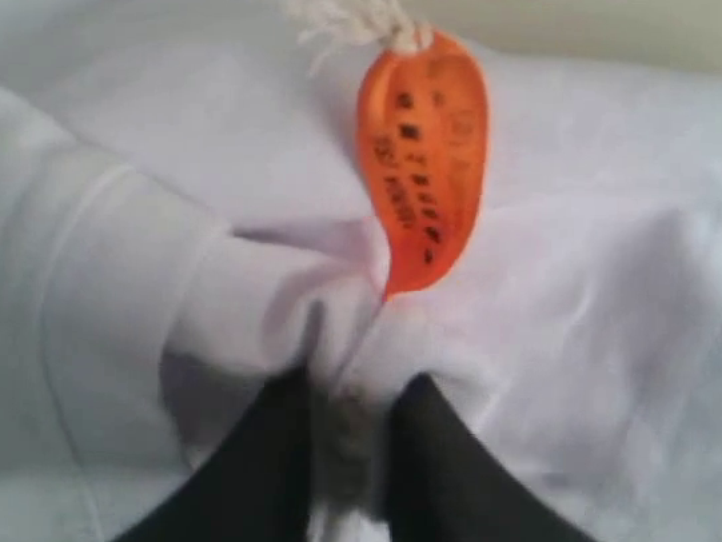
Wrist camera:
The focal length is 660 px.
Input: Pixel 561,34 and pixel 246,417: which of them is farther from the lens?
Output: Pixel 561,34.
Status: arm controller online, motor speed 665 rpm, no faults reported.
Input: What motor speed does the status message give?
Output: The motor speed is given as 665 rpm.
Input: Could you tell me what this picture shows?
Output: It is a blurry close-up of an orange tag with dark printing and a frayed pale string, lying on crumpled white cloth, with dark gripper tips at the bottom edge.
Input: Estimate the camera's range to pixel 259,76.
Output: 13 centimeters.
Input: Depth of the orange tag at 423,154 from the viewer?
Output: 13 centimeters.
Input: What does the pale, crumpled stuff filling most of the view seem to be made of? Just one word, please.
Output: Fabric
